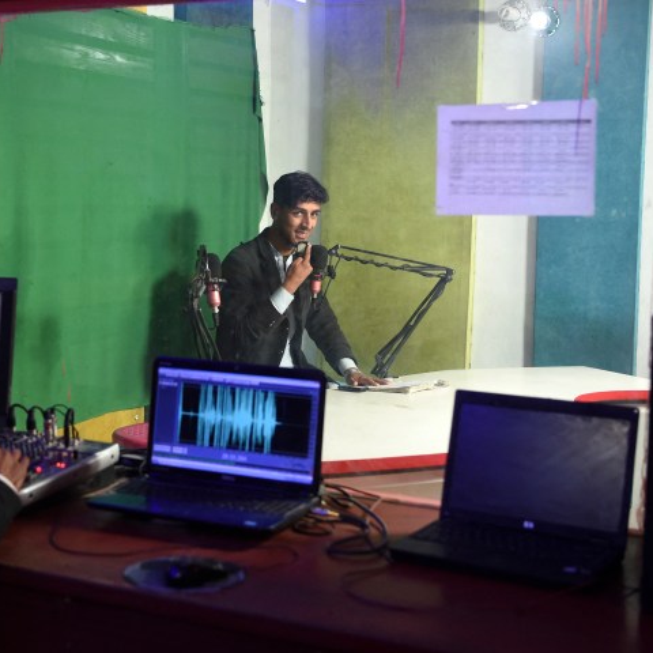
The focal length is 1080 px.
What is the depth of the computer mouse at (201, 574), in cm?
157.4
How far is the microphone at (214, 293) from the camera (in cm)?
421.9
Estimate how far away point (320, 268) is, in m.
4.25
